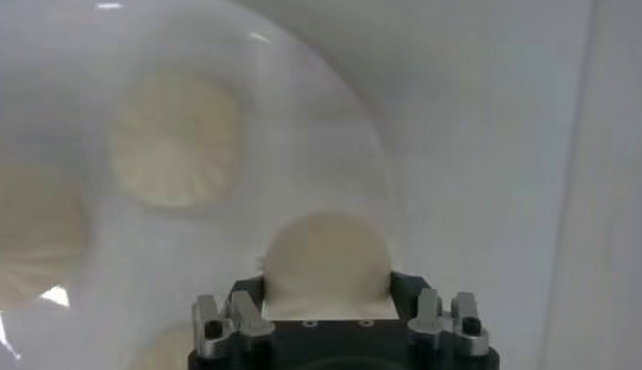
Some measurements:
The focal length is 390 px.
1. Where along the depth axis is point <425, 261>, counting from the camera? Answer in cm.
31.9 cm
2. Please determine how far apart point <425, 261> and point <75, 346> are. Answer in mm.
253 mm
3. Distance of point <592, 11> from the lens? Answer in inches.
14.4 in
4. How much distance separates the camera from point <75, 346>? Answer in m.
0.231 m
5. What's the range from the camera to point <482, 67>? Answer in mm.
328 mm
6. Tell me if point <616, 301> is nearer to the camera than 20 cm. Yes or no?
no
